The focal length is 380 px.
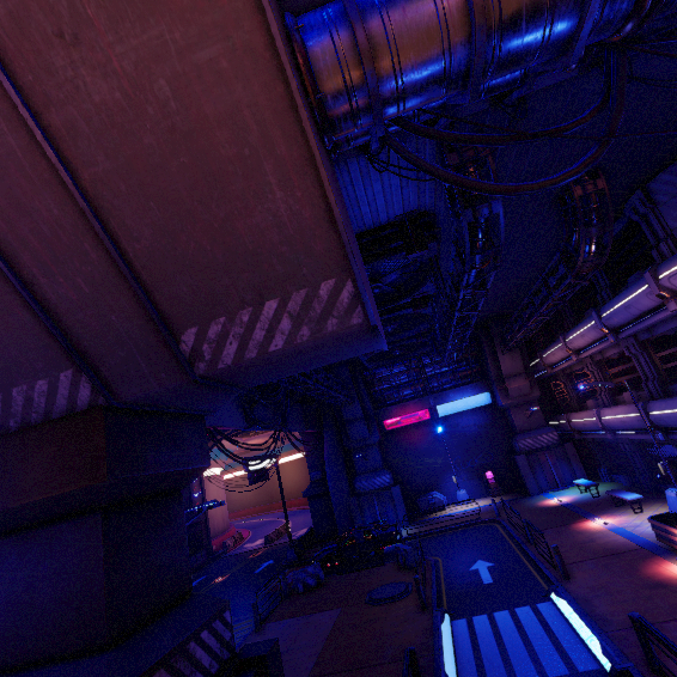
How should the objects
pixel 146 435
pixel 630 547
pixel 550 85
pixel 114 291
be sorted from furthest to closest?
pixel 630 547, pixel 550 85, pixel 146 435, pixel 114 291

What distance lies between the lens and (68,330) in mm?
5495

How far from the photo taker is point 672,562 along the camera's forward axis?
12.4 meters

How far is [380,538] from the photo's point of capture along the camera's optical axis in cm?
2237

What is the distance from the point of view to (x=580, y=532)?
1735cm

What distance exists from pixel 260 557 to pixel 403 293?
2699cm

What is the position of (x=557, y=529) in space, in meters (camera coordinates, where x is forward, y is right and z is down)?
(18.67, 10.66, 9.24)

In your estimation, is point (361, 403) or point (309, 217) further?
point (361, 403)

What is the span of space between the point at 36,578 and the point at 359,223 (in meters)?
11.2

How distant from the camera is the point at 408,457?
33039mm

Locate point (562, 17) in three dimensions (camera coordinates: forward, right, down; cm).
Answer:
(511, 309, -442)

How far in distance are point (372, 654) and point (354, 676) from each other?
41.5 inches

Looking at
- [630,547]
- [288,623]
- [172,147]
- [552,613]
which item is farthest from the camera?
[288,623]

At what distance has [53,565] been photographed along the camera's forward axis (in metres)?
6.10

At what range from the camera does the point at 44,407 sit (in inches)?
242

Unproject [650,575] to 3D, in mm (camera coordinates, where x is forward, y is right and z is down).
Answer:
(12027, 9746, 7411)

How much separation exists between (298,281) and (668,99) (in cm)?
1249

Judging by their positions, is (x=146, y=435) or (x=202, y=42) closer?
(x=202, y=42)

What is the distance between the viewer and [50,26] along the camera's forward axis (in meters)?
3.82

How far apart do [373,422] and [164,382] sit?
2646 cm

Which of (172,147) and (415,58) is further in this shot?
(415,58)

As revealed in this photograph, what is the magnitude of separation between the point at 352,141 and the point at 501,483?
3108 cm

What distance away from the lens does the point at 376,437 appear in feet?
101
